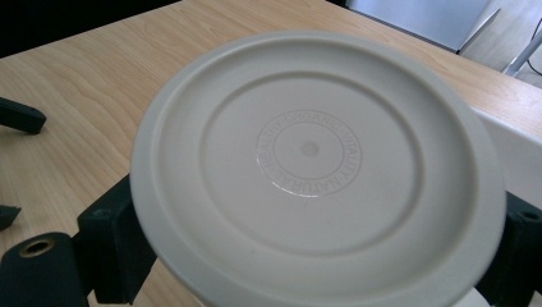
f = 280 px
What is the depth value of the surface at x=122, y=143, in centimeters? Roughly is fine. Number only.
25
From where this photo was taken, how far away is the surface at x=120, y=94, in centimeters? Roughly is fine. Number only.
29
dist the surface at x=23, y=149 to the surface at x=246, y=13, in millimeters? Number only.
329
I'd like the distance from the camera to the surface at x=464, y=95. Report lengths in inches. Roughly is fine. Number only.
12
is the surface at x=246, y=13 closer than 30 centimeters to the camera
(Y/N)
N
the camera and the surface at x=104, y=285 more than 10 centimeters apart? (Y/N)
N
